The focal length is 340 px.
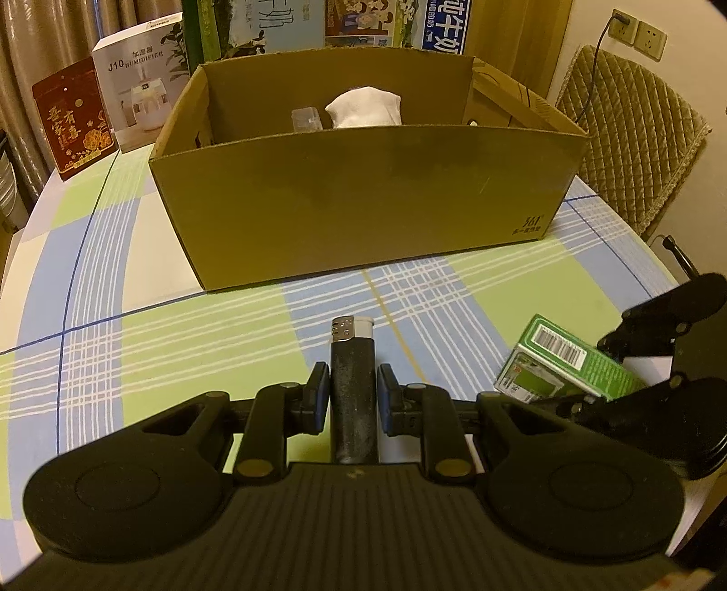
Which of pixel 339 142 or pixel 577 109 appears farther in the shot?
pixel 577 109

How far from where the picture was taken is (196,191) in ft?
0.614

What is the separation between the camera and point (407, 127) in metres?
0.188

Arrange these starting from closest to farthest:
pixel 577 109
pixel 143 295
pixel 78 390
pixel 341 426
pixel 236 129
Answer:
pixel 341 426, pixel 78 390, pixel 143 295, pixel 236 129, pixel 577 109

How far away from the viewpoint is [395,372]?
0.770ft

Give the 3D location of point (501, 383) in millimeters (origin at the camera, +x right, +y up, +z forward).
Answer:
(104, -67, 219)

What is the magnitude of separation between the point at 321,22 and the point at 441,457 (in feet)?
1.788

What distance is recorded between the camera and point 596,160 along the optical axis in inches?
27.27

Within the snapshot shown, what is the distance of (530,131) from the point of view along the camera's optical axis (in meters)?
0.206

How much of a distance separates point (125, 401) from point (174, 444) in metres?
0.199

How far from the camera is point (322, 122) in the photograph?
1.216 feet

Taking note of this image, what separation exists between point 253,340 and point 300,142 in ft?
0.476

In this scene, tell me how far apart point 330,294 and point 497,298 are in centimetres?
14.4

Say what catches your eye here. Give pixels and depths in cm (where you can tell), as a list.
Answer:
- black lighter (352, 390): 15.4 cm
- clear small case (306, 118)
- quilted chair (631, 132)
- red tin (73, 124)
- white humidifier box (140, 77): 33.2 cm
- open cardboard box (363, 204): 23.2 cm

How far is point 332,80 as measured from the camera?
0.339 m

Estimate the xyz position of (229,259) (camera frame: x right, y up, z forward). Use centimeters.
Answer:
(-9.4, 2.2, 24.2)

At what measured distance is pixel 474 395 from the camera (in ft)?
0.730

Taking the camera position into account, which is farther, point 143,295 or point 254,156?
point 143,295
